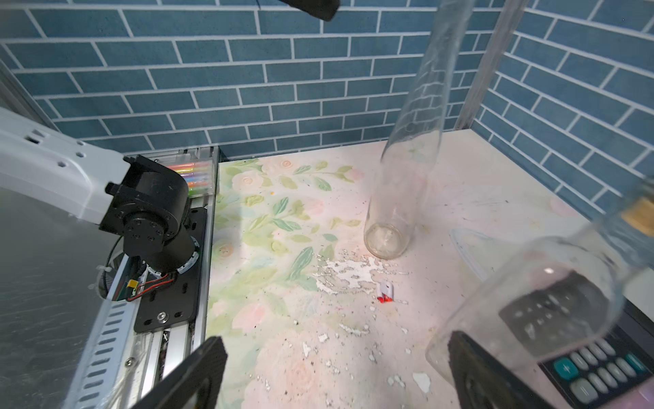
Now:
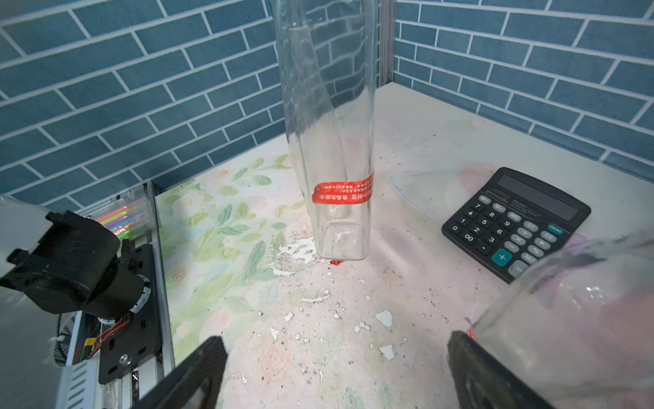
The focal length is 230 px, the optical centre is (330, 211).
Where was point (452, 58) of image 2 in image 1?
[546, 129]
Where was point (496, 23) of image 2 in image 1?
[613, 113]
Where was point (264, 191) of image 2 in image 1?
[322, 196]
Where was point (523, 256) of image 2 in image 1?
[591, 377]
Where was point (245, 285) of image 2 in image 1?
[286, 286]
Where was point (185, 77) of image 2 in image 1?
[284, 64]
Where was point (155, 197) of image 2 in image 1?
[219, 164]
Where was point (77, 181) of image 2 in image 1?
[158, 125]
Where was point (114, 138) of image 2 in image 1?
[203, 98]
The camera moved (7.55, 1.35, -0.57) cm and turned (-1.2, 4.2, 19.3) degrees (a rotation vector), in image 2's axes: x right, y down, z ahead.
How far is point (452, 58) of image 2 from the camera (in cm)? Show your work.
In image 1: (546, 129)
Lens distortion: small, but non-square pixels can throw off triangulation
Depth by eye ≈ 57.3 cm
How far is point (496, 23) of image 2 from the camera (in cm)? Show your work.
In image 1: (613, 113)
Lens distortion: small, but non-square pixels can throw off triangulation
Depth by eye ≈ 46.8 cm
